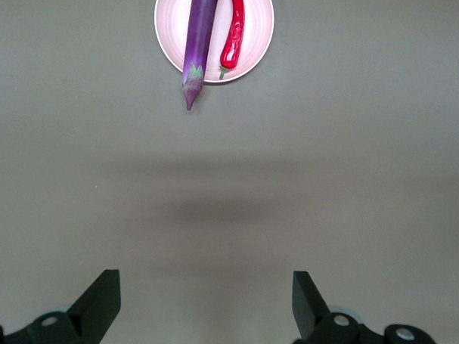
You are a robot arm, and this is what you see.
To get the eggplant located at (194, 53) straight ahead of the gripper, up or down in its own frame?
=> It's up in the gripper's frame.
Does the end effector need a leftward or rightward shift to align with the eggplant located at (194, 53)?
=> Confirmed: left.
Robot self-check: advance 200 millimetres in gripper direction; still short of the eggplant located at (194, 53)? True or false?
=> true
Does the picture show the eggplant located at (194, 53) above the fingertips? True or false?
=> True.
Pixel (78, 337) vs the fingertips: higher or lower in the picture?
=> Pixel (78, 337) is lower in the picture.
